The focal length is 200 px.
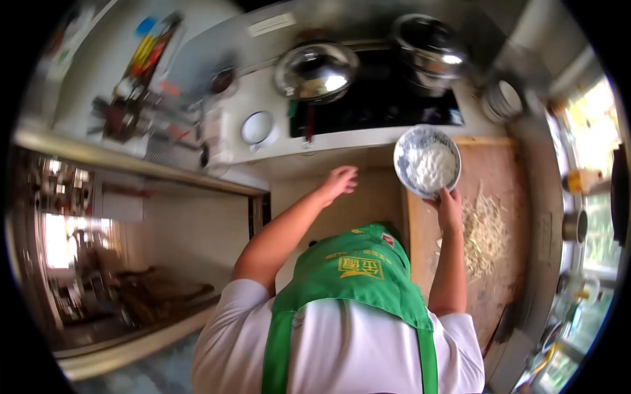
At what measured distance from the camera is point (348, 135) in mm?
715

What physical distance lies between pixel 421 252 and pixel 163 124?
1.015 metres

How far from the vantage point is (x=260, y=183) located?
1742mm

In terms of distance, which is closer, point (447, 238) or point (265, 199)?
point (447, 238)

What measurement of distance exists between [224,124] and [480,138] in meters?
1.169

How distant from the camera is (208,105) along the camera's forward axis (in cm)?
89.7

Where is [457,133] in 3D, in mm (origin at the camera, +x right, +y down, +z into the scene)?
(559, -249, 652)

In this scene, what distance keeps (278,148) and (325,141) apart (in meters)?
0.196

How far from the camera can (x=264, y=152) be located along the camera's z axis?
80.2 cm

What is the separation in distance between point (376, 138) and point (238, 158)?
1.891ft

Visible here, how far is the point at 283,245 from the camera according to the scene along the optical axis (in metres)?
0.406

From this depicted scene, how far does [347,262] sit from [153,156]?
3.574 feet

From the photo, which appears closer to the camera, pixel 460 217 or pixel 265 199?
pixel 460 217

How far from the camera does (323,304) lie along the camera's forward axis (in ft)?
0.811

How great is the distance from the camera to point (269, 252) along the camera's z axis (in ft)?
1.253

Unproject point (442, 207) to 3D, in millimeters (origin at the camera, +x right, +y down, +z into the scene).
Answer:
(299, 29, 423)

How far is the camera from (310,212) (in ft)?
1.553

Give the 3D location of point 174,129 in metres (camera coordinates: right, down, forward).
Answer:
(-0.508, -0.232, 0.553)

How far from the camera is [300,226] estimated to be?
1.463ft

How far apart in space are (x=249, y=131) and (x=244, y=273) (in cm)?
63.6
